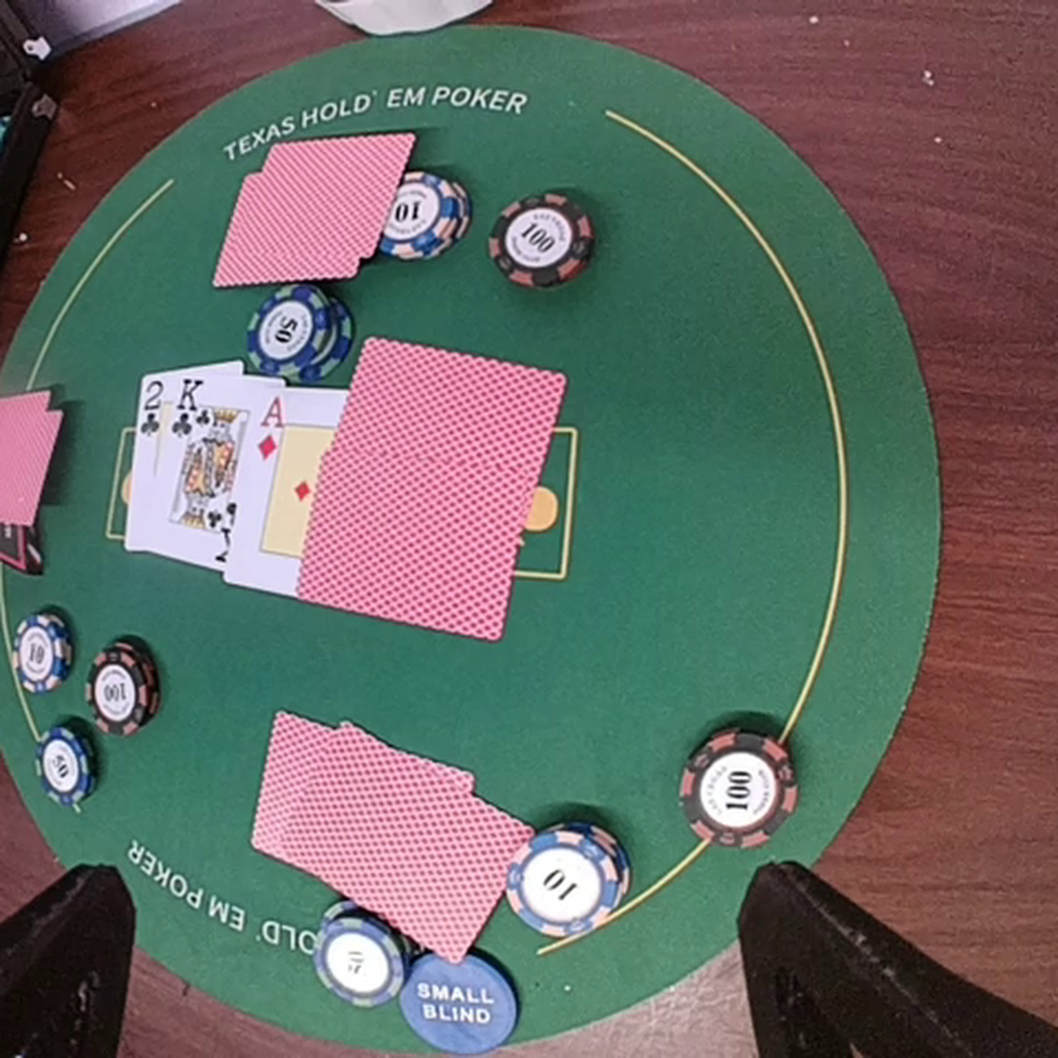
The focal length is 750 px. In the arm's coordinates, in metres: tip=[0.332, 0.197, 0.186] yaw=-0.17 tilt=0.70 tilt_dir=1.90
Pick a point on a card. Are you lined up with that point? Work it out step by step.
Card: pixel (278, 463)
Going straight down, the gripper lands at: (620, 762)
Gap right in the picture: about -0.137 m
Gap up in the picture: about 0.122 m
Picture right, in the arm's axes = (cos(yaw), sin(yaw)) = (cos(-0.17), sin(-0.17)) = (0.986, -0.169)
Picture up, in the arm's axes = (-sin(yaw), cos(yaw)) = (0.169, 0.986)
Move = gap right * picture right + gap up * picture up = -0.137 * (0.986, -0.169) + 0.122 * (0.169, 0.986) = (-0.114, 0.143) m
Goal = tip + move = (0.332, 0.197) + (-0.114, 0.143) = (0.218, 0.340) m
Length of the move = sqrt((-0.114)^2 + 0.143^2) = 0.183 m
Lined up (within 0.02 m)? 0.183 >= 0.02, so no
